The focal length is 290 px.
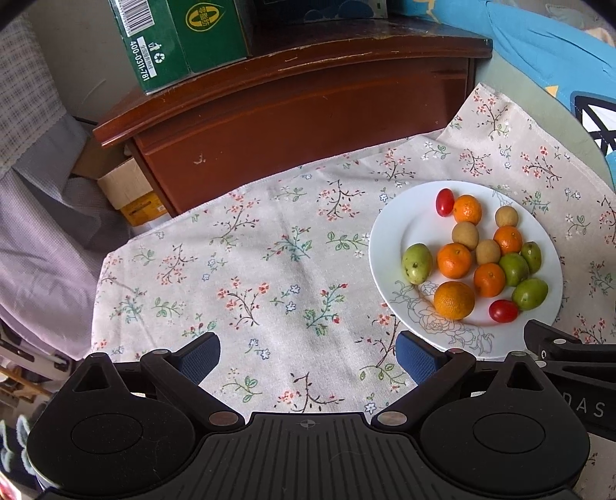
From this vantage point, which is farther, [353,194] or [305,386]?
[353,194]

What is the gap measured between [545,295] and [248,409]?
0.895 ft

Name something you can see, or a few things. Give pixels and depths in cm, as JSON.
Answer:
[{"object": "floral cloth", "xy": [268, 269], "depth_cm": 28.5}, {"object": "green carton", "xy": [173, 42], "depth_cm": 18.6}, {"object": "white plate", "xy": [392, 246], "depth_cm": 26.7}, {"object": "dark wooden cabinet", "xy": [308, 104], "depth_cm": 29.0}]

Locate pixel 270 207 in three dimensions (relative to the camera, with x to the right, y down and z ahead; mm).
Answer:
(-44, -68, 329)

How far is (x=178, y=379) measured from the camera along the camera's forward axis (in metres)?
0.076

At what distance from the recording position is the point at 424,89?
300 mm

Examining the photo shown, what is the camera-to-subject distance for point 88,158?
41.0 cm

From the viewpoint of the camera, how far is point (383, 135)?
351 millimetres

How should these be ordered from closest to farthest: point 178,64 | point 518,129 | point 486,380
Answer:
1. point 486,380
2. point 178,64
3. point 518,129

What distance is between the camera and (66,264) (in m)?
0.381

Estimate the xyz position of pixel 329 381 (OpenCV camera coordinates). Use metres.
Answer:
(0.016, 0.092, 0.216)

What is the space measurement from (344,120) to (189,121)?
0.183 m

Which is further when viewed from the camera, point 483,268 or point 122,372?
point 483,268

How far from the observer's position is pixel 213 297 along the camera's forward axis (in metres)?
0.281

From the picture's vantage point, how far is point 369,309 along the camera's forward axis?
24.7cm

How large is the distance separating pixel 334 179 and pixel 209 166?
0.502ft

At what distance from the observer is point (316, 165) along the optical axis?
350 millimetres

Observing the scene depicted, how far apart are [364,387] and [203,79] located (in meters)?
0.311
